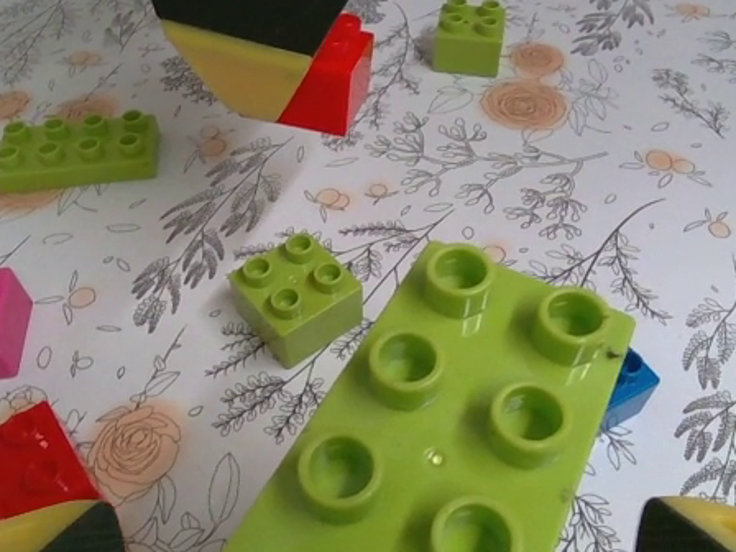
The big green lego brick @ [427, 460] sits ten centimetres from the camera.
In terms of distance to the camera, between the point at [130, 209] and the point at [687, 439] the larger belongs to the point at [130, 209].
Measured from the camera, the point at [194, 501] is eighteen centimetres away.
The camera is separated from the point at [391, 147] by twenty-eight centimetres.
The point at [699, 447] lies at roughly nineteen centimetres from the camera.
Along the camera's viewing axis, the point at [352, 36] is eighteen centimetres out.
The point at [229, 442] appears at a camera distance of nineteen centimetres.
